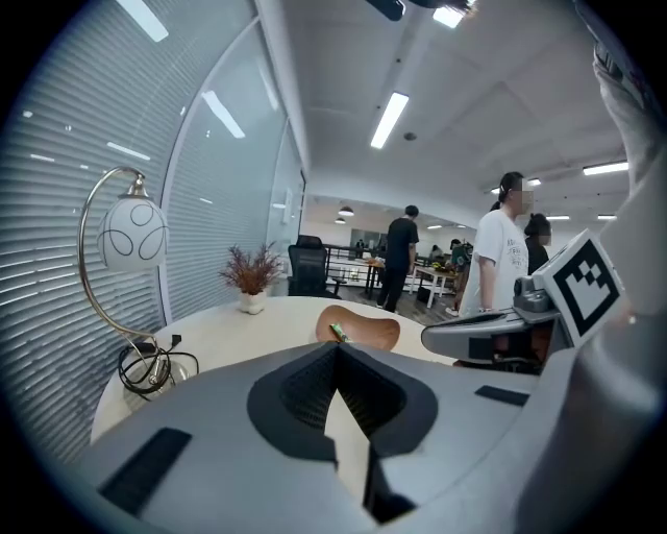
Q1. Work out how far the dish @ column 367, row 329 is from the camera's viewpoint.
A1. ~47.8cm.

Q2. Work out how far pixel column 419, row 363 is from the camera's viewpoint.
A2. ~7.2cm.

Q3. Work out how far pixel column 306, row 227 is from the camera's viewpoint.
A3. ~393.0cm.

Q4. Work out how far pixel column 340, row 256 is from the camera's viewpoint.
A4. ~383.0cm.

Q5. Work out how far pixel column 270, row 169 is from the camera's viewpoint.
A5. ~124.1cm.

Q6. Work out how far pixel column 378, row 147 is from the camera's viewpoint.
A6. ~238.1cm.

